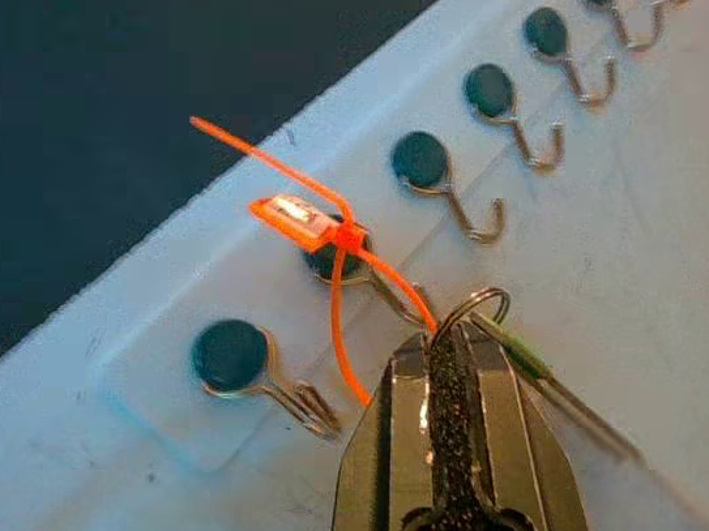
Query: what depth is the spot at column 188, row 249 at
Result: 5.5 inches
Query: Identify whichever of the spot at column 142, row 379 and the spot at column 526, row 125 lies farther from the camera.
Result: the spot at column 526, row 125
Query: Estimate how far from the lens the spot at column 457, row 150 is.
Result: 6.8 inches
